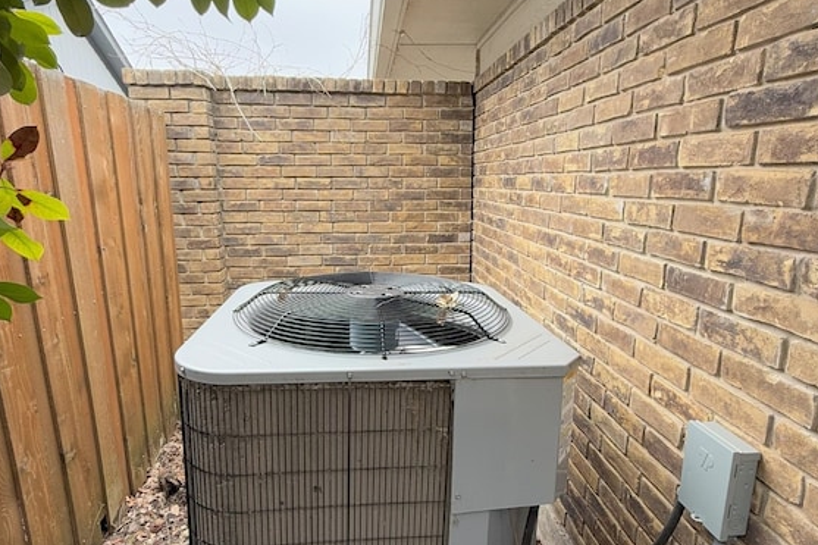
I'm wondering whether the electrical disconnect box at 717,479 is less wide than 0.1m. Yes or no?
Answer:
No.
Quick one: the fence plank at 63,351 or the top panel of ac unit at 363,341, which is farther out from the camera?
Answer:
The fence plank.
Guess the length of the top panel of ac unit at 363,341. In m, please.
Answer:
0.78m.
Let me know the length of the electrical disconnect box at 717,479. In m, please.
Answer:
0.23m.
